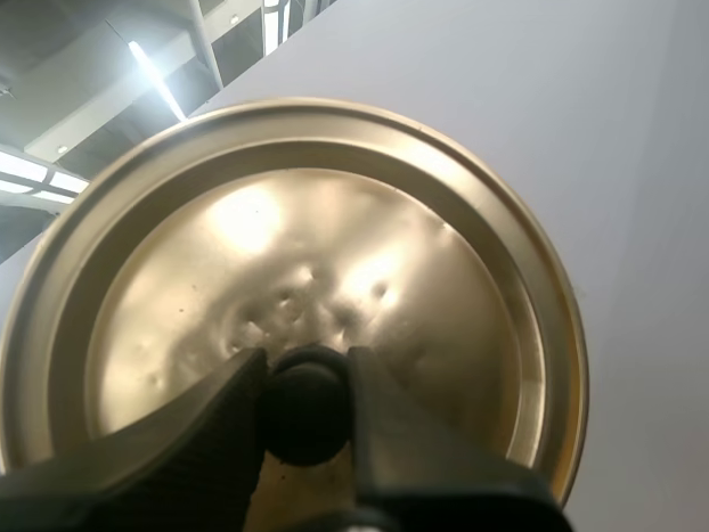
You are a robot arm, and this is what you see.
If I'm looking through this camera, how far away is the point at (675, 406)?
A) 542 millimeters B) 1145 millimeters C) 257 millimeters D) 2417 millimeters
Answer:
A)
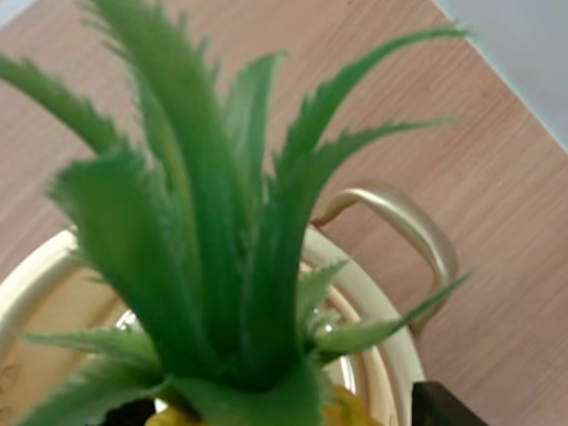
If I'm looking through this camera, how far away is the point at (30, 123)?
A) 286 millimeters B) 1012 millimeters C) 538 millimeters
Answer:
A)
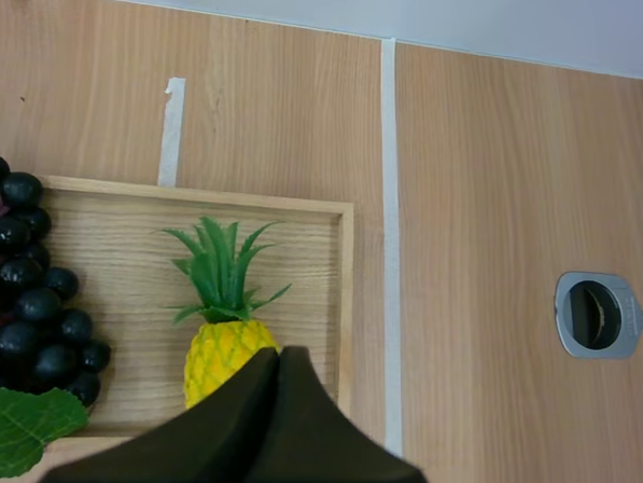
If I'm looking through this camera, how far away is the point at (141, 427)?
A) 256 millimeters B) 179 millimeters
Answer:
A)
